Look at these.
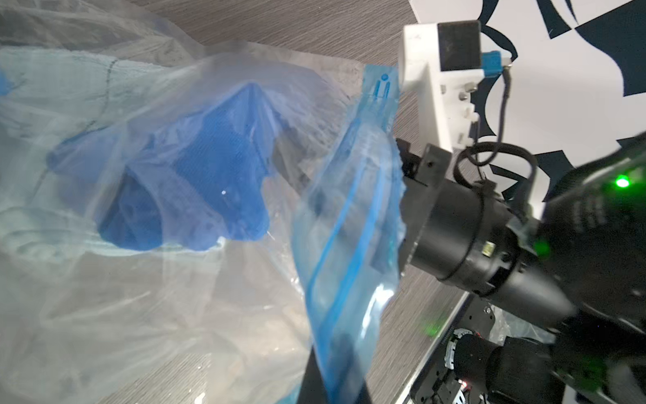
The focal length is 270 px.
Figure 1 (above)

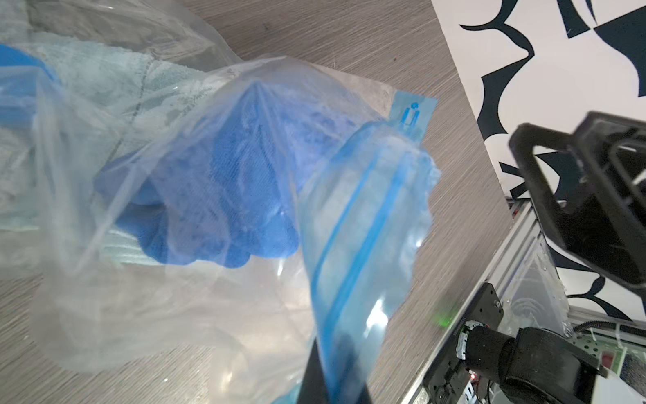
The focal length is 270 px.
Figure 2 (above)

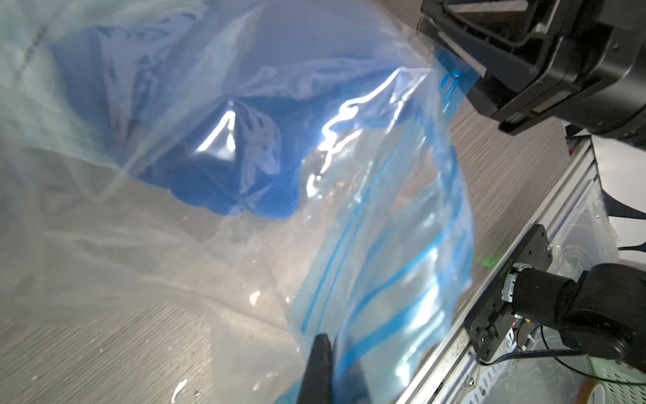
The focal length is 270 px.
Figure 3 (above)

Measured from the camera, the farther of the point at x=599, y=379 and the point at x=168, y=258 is the point at x=599, y=379.
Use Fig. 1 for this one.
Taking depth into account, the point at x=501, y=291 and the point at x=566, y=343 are 0.049 m apart.
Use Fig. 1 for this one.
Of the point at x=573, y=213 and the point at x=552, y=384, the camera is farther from the point at x=552, y=384.
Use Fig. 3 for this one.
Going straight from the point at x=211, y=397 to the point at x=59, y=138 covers 0.193 m.
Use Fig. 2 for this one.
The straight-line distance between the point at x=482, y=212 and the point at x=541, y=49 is 0.256 m.
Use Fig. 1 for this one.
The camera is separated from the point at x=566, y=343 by 0.148 m.
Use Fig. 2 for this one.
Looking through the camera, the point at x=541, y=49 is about 0.421 m away.
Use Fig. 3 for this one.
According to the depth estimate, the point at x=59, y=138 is 0.163 m from the camera.
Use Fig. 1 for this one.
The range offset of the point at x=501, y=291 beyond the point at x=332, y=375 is 0.063 m.
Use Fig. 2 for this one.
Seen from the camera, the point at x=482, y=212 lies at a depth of 0.484 m.
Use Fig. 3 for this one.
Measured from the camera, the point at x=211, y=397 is 0.212 m away.
